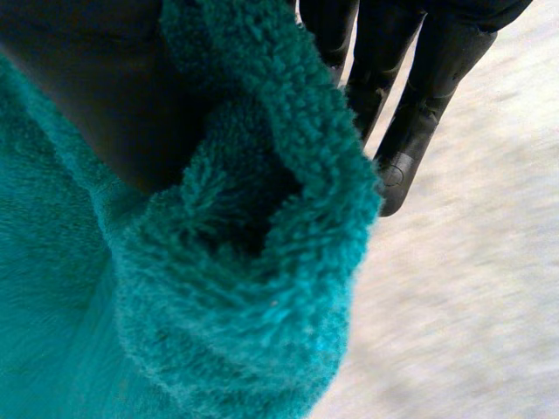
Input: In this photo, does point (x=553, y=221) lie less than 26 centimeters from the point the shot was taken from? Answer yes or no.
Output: no
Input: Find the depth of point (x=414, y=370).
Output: 46.7 centimeters
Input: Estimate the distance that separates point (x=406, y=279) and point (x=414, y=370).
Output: 12.2 centimeters
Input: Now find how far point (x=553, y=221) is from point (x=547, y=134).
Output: 12.7 centimeters
